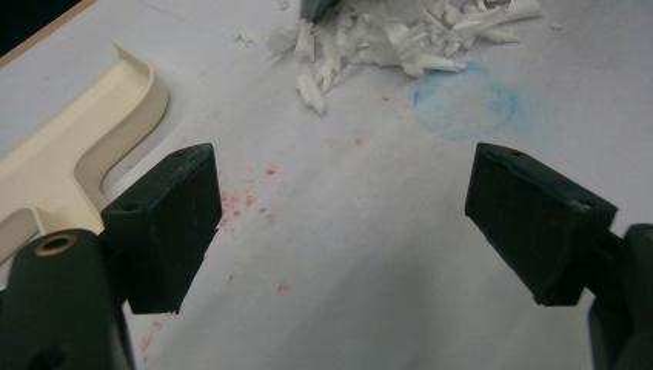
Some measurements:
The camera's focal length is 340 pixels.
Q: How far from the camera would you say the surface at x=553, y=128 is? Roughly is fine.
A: 5 inches
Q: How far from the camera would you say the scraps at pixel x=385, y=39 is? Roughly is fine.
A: 7 inches
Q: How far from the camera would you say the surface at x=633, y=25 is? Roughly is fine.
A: 6 inches
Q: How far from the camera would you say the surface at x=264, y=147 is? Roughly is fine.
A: 7 inches
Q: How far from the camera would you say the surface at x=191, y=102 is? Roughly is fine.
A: 8 inches
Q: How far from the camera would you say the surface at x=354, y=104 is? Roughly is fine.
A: 7 inches
